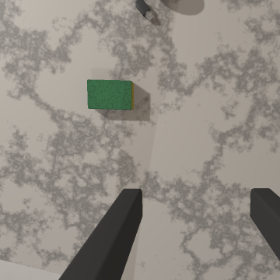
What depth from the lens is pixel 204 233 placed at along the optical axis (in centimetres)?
47.6

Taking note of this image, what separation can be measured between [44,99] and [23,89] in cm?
4.7

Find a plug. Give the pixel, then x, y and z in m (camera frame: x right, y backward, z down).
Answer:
[144, 9], at (0.010, -0.419, -0.245)

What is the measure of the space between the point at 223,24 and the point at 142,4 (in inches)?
6.27

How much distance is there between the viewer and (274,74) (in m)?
0.41

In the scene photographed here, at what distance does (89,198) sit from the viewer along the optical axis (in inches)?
19.84

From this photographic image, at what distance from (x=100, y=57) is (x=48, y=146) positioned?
8.53 inches

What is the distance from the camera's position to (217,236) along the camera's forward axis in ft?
1.55

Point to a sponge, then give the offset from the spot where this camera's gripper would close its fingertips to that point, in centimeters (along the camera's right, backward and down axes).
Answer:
(110, 94), offset (-9.0, -30.0, -12.8)

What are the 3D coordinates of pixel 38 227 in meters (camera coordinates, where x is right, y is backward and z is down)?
(-0.222, -0.531, 0.196)

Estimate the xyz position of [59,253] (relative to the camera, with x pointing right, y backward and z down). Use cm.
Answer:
(-17.9, -53.4, 25.9)

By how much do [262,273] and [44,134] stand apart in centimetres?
57.4

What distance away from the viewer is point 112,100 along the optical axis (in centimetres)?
43.8

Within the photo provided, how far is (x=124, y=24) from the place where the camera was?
44.0 centimetres

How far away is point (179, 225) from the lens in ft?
1.58

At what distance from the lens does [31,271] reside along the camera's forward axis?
1.31 metres
